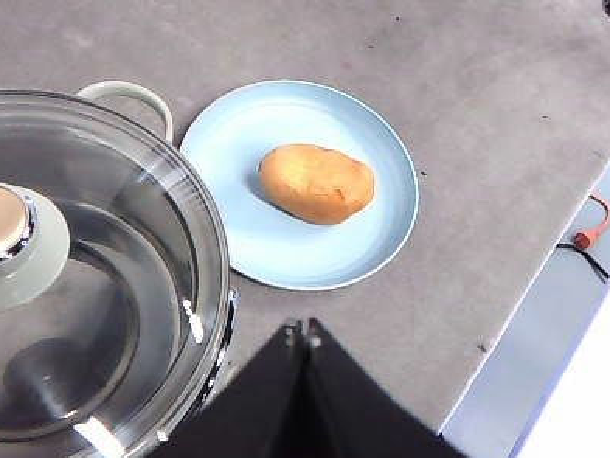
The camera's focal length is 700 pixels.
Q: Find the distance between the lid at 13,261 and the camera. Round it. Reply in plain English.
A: About 13 inches.
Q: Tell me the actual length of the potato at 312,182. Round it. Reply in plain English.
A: Looks like 3 inches.
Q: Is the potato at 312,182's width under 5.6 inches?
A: yes
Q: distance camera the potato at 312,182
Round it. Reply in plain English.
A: It's about 21 inches away.
